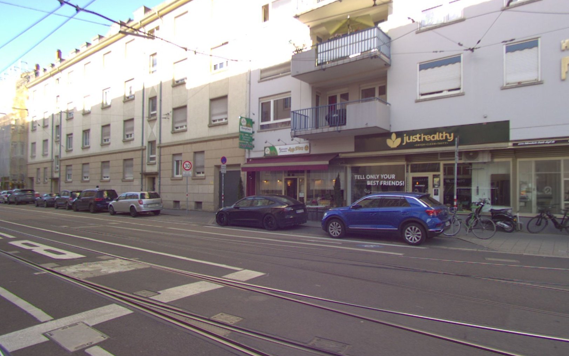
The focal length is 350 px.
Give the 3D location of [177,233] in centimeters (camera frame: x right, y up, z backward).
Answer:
(-382, -192, -1247)

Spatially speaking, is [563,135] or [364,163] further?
[364,163]

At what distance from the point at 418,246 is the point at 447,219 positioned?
1.31 m

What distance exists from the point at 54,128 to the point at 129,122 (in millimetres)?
16715

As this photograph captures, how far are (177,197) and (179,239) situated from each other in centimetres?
1447

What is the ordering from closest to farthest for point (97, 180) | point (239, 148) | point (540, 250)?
1. point (540, 250)
2. point (239, 148)
3. point (97, 180)

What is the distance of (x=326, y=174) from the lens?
1785 cm

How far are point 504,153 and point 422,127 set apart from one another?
3.09 meters

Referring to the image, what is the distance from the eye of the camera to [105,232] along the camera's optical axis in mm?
12326

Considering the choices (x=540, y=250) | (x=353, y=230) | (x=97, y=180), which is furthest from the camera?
(x=97, y=180)

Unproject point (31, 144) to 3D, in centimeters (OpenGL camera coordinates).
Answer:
(-3249, 415, -4455)

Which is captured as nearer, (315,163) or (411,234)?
(411,234)

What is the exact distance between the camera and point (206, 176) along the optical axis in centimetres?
2251

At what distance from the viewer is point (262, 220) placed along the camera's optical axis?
46.6ft

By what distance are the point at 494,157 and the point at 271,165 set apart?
32.0 feet

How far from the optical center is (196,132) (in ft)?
76.7

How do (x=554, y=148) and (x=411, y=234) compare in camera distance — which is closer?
(x=411, y=234)

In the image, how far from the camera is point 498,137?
1251 cm

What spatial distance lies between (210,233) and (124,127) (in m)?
21.1

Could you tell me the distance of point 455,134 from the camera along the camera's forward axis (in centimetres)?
1340

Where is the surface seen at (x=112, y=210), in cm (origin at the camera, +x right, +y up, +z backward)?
(-1099, -200, -2222)

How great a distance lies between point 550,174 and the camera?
12.8 metres

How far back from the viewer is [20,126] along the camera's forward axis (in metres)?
45.5
